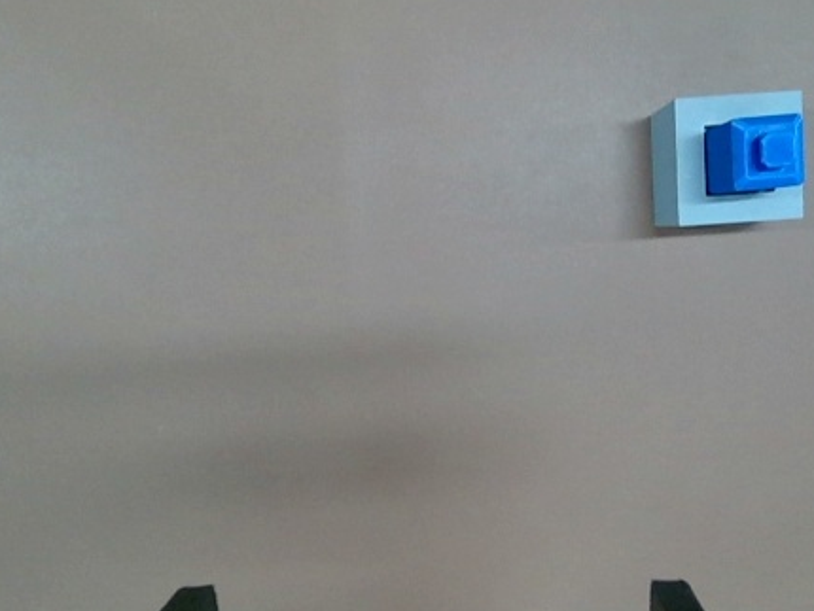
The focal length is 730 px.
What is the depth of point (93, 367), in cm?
61.5
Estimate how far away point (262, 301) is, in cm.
60.7
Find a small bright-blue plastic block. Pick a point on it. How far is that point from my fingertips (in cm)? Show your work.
Where the fingertips would meet: at (441, 579), depth ≈ 15.5 cm
Small bright-blue plastic block: at (775, 157), depth ≈ 47.0 cm
Forward = object depth − fingertip depth = 47.0 − 15.5 = 31.5 cm
Right of the fingertips ≈ 19.6 cm
Down from the fingertips ≈ -16.4 cm
Total distance = √(forward² + right² + down²) = √(31.5² + 19.6² + (-16.4)²) = 40.6 cm
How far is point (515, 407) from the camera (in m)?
0.616
